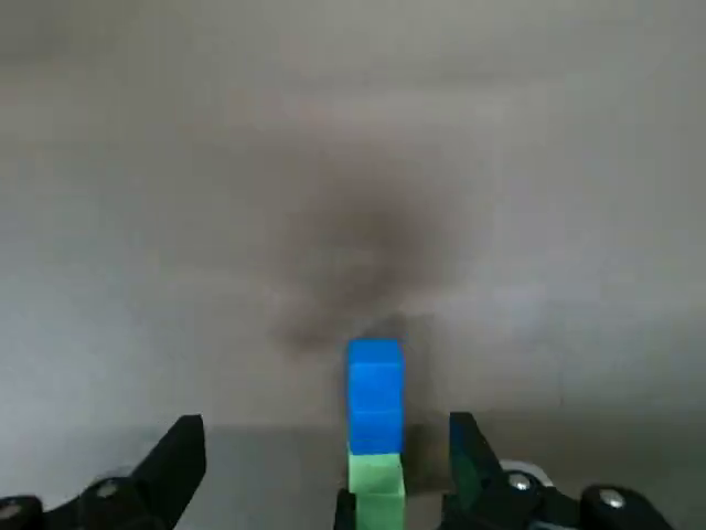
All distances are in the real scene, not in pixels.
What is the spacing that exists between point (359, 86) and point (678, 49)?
10.7 centimetres

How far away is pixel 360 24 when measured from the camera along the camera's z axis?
0.453 feet

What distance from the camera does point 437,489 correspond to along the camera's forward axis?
0.18m

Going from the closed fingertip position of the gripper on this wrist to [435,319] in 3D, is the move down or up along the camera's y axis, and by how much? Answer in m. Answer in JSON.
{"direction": "up", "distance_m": 0.034}

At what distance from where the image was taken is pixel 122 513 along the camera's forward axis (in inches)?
3.43

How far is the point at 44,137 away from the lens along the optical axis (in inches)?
5.74

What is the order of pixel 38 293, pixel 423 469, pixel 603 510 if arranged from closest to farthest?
pixel 603 510 < pixel 38 293 < pixel 423 469

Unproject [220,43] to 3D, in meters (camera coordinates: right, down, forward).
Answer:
(-0.044, -0.073, 0.139)

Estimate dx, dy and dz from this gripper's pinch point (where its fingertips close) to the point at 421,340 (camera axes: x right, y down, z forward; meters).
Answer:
(0.035, -0.026, 0.011)

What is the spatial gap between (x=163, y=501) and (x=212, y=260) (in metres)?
0.08

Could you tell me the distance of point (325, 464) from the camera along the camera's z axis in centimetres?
18.2

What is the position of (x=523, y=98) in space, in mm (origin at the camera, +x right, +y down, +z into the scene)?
(58, -57, 145)

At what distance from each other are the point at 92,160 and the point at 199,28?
0.192ft

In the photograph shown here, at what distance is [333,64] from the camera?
141 millimetres

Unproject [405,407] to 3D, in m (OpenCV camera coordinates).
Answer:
(0.021, 0.058, 0.175)

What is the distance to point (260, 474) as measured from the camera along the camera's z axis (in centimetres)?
18.2

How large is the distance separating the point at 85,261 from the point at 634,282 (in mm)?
207

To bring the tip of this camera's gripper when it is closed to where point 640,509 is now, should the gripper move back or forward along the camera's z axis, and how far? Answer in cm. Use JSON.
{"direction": "back", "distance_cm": 6.9}

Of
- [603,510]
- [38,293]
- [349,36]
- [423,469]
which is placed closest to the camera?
[603,510]

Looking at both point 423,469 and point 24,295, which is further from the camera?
point 423,469

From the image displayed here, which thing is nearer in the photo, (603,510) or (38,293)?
(603,510)

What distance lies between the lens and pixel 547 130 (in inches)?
5.80

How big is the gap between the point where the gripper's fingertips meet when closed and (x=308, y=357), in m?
0.03

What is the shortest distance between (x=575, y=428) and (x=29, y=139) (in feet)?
0.77

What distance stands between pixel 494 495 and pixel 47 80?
180mm

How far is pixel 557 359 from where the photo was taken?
0.17m

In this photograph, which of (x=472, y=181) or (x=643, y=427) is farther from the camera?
(x=643, y=427)
